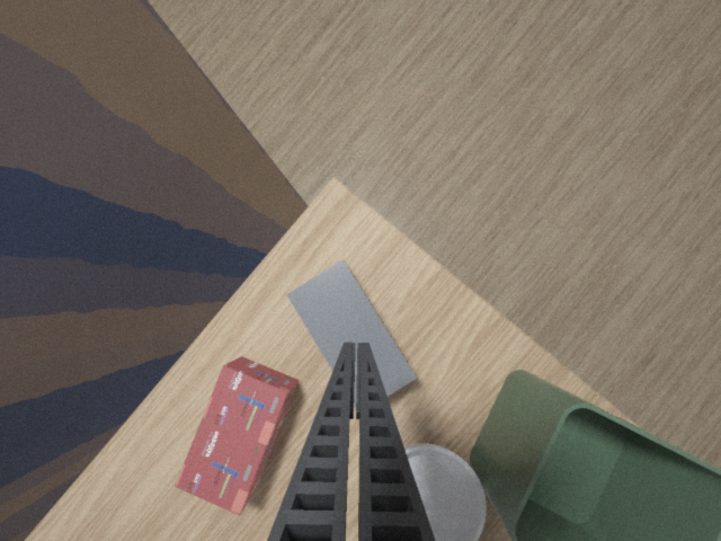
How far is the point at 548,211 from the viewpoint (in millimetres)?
1117

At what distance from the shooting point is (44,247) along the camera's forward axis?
35.9 centimetres

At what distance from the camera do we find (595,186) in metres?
1.116

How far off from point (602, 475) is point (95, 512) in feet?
1.412

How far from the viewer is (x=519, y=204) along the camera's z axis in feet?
3.684

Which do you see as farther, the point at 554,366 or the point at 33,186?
the point at 33,186

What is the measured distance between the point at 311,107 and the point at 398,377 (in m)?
1.164

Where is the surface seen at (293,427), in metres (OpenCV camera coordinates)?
(-0.058, 0.135, 0.279)

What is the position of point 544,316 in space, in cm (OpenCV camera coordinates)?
(62.4, 15.4, 109.7)

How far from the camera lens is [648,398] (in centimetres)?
106.8

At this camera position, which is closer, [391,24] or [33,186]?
[33,186]

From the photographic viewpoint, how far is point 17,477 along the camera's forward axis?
659mm

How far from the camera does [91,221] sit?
386 mm

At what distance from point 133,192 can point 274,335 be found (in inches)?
11.34

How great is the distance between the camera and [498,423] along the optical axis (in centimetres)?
25.3

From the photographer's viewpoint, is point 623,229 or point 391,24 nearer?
point 623,229

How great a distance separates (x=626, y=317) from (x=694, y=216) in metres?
0.413
